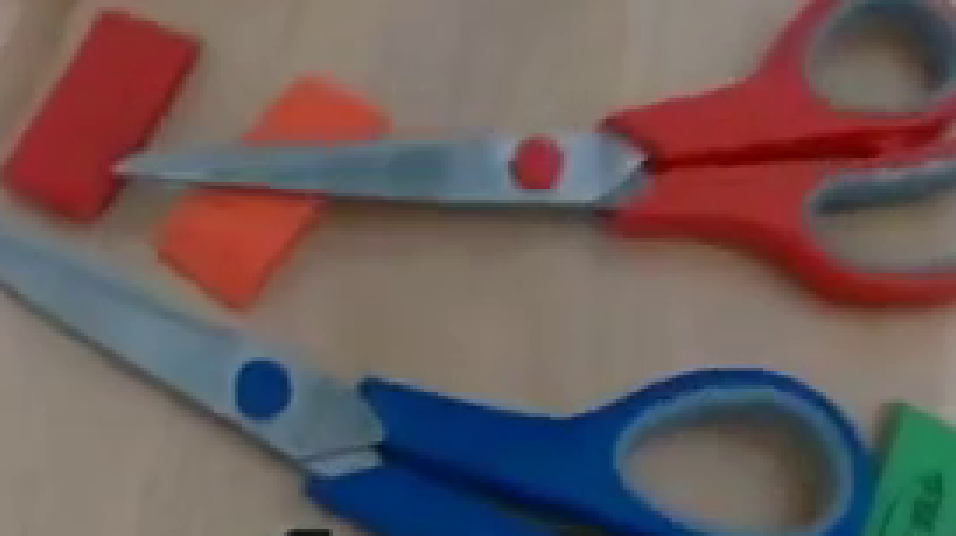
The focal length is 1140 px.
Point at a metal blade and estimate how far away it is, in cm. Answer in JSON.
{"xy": [432, 173], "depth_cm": 21.7}
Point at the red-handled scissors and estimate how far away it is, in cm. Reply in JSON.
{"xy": [733, 162], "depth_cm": 22.6}
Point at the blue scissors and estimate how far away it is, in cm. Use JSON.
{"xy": [414, 457], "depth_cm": 19.5}
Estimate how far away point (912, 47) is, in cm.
25.0
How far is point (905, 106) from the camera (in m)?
0.243
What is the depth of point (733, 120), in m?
0.225
